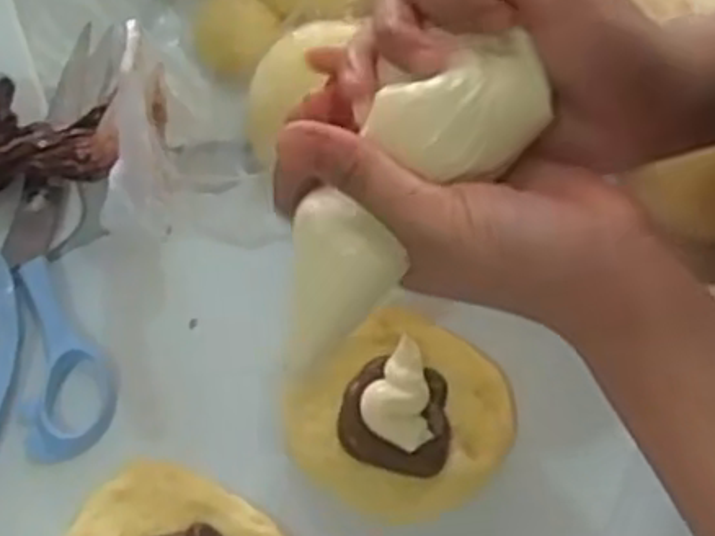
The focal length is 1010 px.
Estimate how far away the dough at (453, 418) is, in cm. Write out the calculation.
Edges: (318, 487), (483, 353)
Actual size ≈ 8.5 cm
Size in pixels = √((483 − 318)² + (487 − 353)²) = 213 px
Distance = focal length × actual size / size in pixels = 1010 × 8.5 / 213 = 40.3 cm
